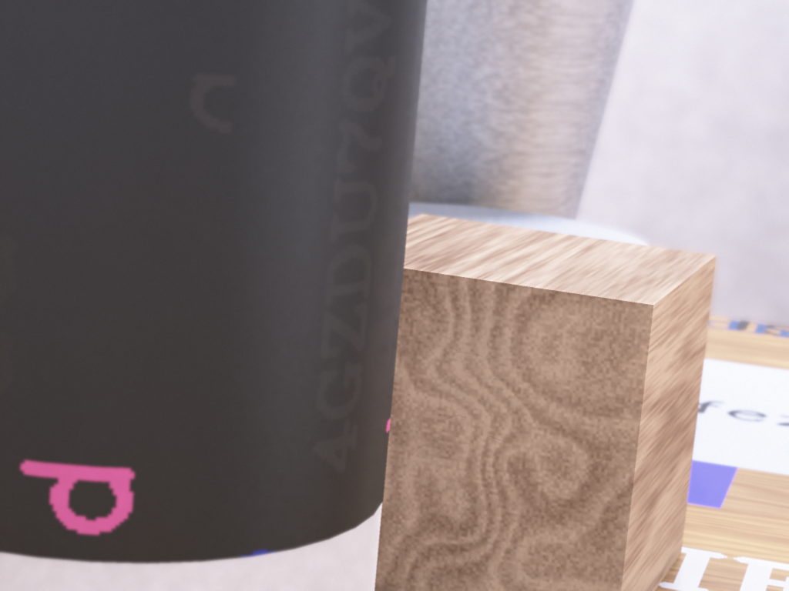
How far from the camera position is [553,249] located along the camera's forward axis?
0.314 meters

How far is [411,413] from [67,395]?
11.3cm

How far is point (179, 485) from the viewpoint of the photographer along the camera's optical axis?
18.6 centimetres

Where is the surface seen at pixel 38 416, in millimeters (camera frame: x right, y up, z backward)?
(-33, -11, -183)

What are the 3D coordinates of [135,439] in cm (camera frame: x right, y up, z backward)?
(-2.4, -1.4, -18.4)

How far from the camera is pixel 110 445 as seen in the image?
184mm

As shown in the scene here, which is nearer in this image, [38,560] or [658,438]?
[38,560]

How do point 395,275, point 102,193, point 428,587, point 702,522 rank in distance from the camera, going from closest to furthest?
point 102,193 < point 395,275 < point 428,587 < point 702,522

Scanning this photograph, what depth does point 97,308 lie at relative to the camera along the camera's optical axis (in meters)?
0.181

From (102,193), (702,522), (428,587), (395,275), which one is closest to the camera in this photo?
(102,193)

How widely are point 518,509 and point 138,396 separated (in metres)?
0.114

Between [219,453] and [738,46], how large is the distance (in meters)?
2.446

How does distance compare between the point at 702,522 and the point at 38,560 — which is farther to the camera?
the point at 702,522

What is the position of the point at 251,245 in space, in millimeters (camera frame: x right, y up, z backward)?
(-13, 5, -184)

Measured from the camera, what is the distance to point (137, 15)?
6.92 inches

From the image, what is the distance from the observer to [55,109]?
177 mm

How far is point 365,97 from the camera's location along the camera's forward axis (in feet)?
0.622

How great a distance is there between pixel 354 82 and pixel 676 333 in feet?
0.397

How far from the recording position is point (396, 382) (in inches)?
11.42

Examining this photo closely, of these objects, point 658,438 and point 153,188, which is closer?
point 153,188

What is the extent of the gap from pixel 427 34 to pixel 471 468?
207mm

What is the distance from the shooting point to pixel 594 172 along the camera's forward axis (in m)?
2.648

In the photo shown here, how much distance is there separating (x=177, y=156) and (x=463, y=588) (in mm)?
129
